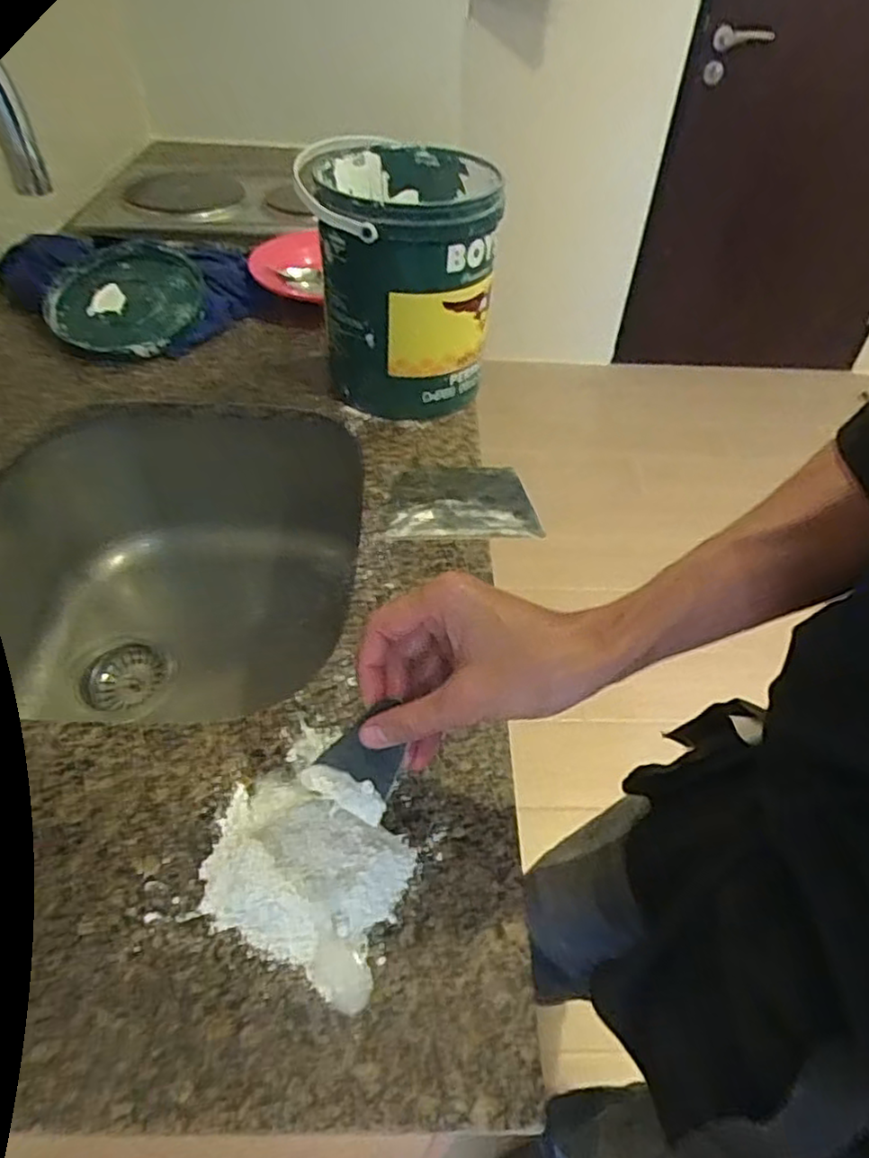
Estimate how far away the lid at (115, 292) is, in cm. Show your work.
Opposite edges: (43, 301), (207, 301)
True span ≈ 18.9 cm
Apparent span = 207 − 43 = 164 px
Focal length ≈ 670 px
Depth = focal length × true span / apparent span = 670 × 18.9 / 164 = 77.2 cm
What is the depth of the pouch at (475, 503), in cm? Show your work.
Opposite edges: (385, 516), (537, 515)
True span ≈ 13.7 cm
Apparent span = √((537 − 385)² + (516 − 515)²) = 152 px
Depth = focal length × true span / apparent span = 670 × 13.7 / 152 = 60.4 cm
